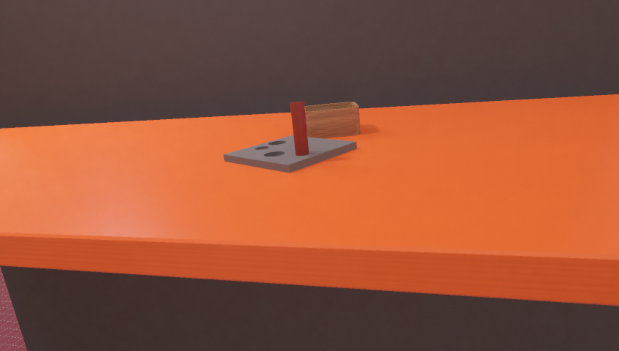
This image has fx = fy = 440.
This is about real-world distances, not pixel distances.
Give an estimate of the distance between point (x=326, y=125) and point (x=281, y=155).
12.6 centimeters
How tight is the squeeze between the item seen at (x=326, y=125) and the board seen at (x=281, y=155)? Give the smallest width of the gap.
1.9 centimeters
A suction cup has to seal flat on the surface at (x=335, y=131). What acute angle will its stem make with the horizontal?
0°
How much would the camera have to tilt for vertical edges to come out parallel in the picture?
16°
